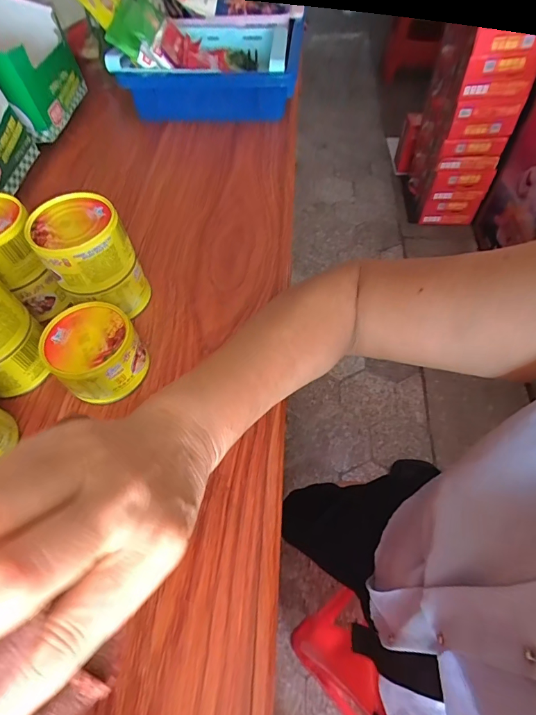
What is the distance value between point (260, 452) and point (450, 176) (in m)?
1.515

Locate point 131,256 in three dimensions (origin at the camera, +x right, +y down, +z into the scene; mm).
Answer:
(-125, -92, 353)

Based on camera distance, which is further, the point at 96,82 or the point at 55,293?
the point at 96,82

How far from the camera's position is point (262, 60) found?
0.629m

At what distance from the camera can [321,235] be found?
161.2cm

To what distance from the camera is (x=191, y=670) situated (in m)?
0.234

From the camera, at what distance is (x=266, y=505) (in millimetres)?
284

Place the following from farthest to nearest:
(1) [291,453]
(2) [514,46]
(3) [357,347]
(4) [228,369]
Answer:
(1) [291,453] → (2) [514,46] → (3) [357,347] → (4) [228,369]

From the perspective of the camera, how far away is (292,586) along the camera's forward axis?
947mm

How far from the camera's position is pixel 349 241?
1.576 meters

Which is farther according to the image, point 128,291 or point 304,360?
point 128,291

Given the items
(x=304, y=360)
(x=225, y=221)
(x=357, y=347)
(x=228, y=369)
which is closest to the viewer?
(x=228, y=369)

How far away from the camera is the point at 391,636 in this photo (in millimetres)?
395

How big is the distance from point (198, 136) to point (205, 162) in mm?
77

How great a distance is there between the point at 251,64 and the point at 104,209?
0.488 metres

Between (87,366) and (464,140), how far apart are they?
146.4 cm

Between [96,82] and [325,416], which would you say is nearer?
[96,82]

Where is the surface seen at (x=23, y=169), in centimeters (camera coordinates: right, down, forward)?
(-30.7, -23.7, 48.6)

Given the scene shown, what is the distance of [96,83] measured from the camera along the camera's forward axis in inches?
27.51

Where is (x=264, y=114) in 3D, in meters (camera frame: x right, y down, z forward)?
(-0.006, -0.355, 0.564)

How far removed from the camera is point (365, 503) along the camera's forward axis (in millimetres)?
756

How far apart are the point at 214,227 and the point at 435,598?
43.4 centimetres

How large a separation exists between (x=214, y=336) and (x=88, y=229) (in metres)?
0.137
